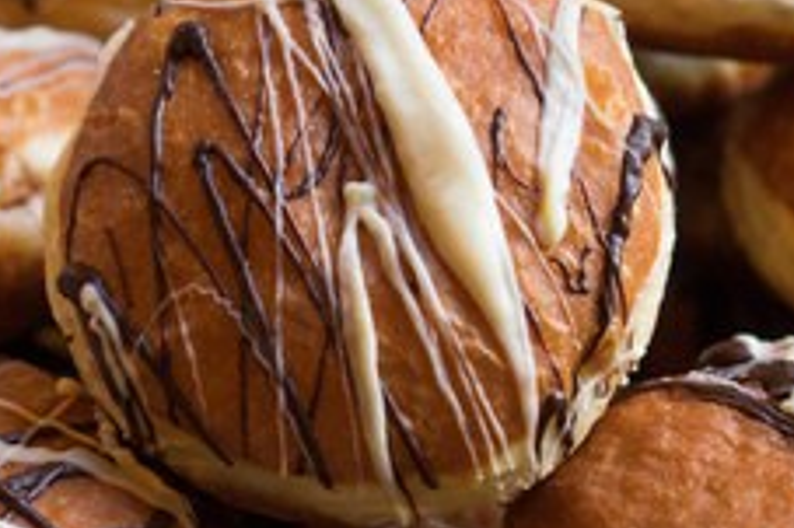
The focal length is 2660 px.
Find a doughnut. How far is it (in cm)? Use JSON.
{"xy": [365, 225], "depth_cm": 36.8}
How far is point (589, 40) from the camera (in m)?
0.388
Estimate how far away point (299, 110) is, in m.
0.374
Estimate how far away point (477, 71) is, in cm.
37.8
